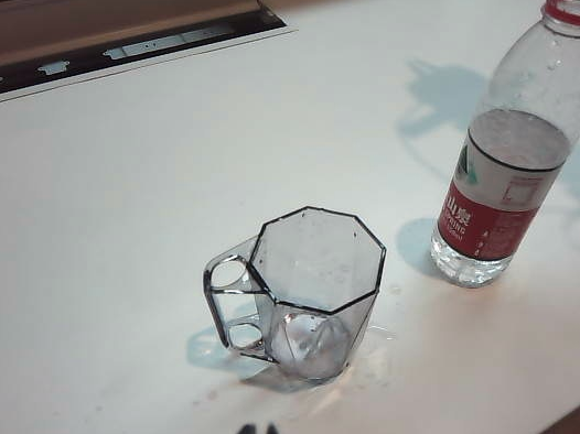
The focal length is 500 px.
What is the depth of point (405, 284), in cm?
41.1
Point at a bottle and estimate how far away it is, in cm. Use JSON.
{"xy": [525, 128], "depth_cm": 30.3}
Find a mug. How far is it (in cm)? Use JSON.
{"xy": [310, 271], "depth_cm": 35.0}
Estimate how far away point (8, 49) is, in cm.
60.5
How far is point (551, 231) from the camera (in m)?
0.46
